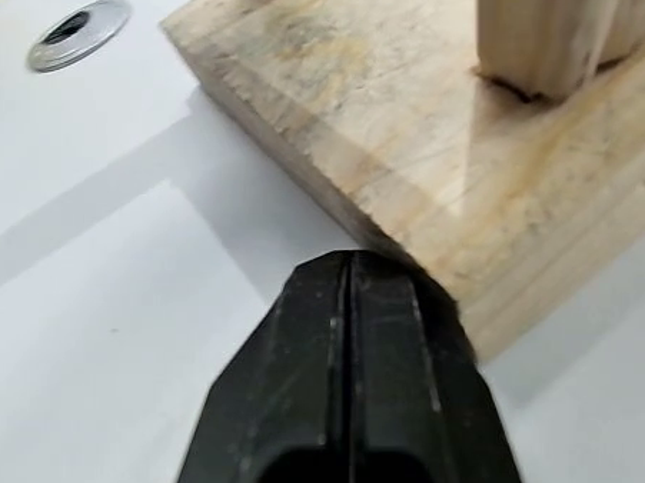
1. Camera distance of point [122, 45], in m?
about 0.216 meters
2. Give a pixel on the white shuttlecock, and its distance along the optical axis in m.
no white shuttlecock in view
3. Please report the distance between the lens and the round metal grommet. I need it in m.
about 0.235 meters
